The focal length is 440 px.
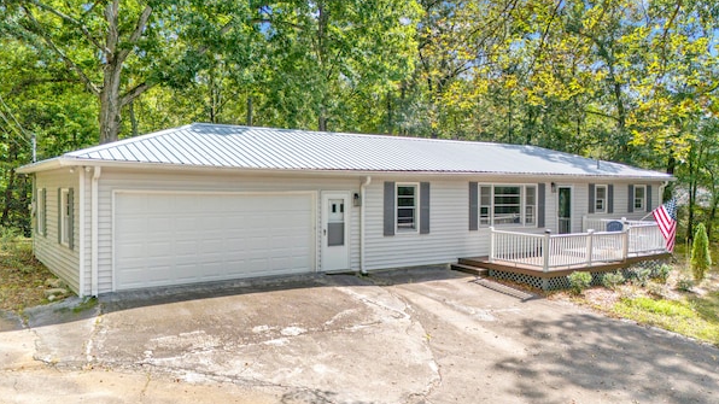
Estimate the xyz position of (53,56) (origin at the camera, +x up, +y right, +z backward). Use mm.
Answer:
(5192, -10881, -15280)

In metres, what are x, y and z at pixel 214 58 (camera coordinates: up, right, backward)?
(5.48, -5.56, -16.54)

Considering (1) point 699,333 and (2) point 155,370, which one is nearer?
(2) point 155,370

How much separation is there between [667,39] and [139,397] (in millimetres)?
8300

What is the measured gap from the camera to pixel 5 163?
18.7 meters

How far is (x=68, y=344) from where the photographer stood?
5.50m

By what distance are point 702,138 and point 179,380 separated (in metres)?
21.5

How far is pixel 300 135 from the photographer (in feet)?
39.9

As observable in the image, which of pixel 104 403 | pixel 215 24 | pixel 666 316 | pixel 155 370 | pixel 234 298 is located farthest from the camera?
pixel 215 24

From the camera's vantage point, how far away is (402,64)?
18.1 metres

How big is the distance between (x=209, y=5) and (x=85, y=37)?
16.0ft

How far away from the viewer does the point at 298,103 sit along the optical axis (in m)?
17.4

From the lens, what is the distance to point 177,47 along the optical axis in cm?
1828

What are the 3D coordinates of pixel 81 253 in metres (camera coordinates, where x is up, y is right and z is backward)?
(-0.89, -4.77, -7.37)

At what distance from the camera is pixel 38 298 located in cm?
768

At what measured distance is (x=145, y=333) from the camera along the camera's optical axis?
5.94m

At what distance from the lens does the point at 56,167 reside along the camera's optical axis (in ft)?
26.6

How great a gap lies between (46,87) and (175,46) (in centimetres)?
534

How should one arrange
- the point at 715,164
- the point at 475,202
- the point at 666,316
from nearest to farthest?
the point at 666,316 < the point at 475,202 < the point at 715,164

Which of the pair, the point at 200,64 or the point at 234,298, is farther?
the point at 200,64

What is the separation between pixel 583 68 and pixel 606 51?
13483 mm

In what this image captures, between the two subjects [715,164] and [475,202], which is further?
[715,164]

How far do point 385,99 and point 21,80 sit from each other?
16437mm
